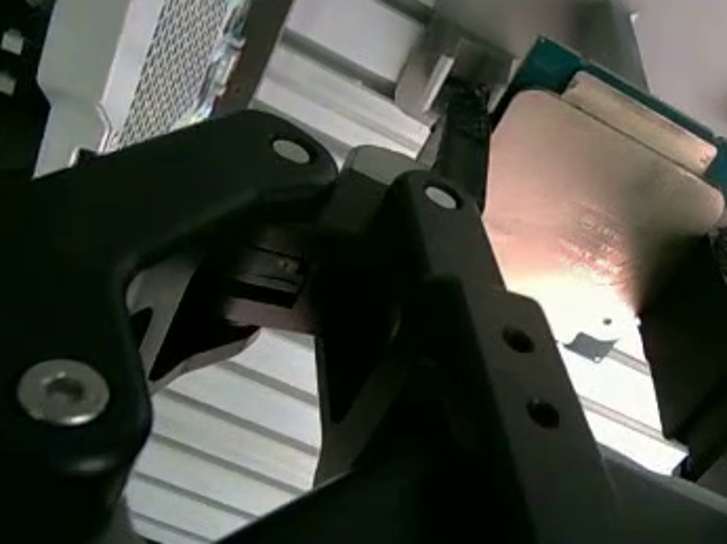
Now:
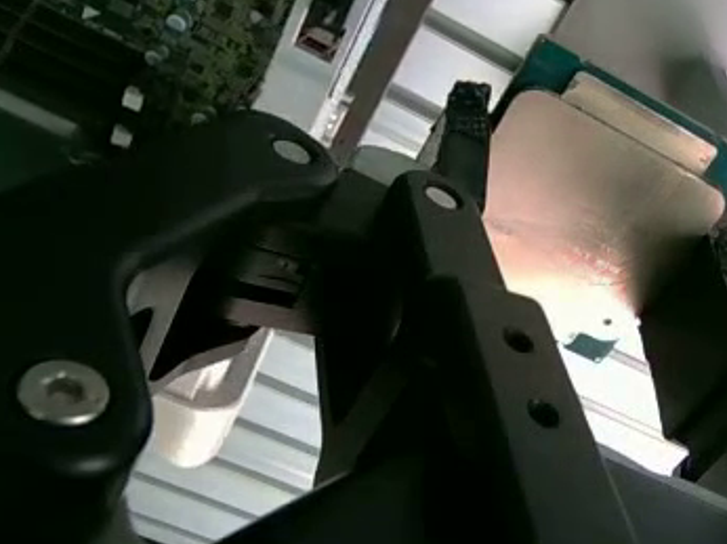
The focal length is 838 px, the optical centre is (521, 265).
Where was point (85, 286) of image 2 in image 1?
on the gripper
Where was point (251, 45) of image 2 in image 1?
out of view
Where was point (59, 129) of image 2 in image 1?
out of view
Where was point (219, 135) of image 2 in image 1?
on the gripper
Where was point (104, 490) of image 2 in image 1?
on the gripper
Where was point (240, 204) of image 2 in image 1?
on the gripper
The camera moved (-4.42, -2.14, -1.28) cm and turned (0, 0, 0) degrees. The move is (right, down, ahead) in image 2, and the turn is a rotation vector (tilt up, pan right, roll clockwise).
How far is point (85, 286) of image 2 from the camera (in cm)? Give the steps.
Same point in image 1: it moves with the camera, so can't triangulate
Depth by eye ≈ 7.4 cm
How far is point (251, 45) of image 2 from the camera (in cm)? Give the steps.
Same point in image 1: out of view, so can't triangulate
Depth by eye ≈ 35.6 cm
